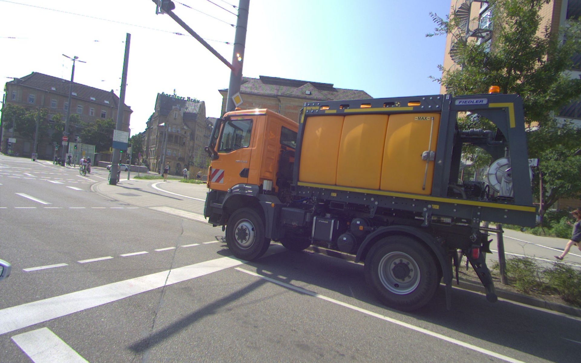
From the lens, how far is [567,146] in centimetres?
579

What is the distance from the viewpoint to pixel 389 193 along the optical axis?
4503mm

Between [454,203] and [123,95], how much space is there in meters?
23.2

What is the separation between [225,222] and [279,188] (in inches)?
78.6

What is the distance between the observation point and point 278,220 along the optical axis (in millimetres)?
5638

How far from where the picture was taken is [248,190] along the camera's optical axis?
19.4 feet

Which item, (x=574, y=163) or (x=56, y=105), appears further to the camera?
(x=56, y=105)

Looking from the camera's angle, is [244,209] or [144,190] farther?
[144,190]

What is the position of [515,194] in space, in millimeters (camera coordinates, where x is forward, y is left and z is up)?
(4037, -3021, -64)

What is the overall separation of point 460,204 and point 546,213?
0.91 metres

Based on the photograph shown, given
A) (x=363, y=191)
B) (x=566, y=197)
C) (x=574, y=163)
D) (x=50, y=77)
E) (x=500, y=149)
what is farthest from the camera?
(x=50, y=77)

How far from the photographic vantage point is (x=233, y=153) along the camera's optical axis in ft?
20.7

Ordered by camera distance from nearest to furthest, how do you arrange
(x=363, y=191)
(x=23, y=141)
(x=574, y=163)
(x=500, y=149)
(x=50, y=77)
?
(x=363, y=191), (x=500, y=149), (x=574, y=163), (x=23, y=141), (x=50, y=77)

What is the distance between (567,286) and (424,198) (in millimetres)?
3950

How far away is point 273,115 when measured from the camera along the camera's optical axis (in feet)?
20.1

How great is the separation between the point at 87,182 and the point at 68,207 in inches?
537

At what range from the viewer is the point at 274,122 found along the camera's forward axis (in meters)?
6.11

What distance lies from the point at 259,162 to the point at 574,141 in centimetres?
579

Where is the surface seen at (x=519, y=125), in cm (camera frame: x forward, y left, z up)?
(377, -288, 79)

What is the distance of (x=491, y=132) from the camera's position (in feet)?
17.6

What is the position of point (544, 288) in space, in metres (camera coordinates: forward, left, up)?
(6.13, -5.18, -1.95)

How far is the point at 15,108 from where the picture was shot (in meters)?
60.4

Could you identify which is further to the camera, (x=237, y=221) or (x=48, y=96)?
(x=48, y=96)
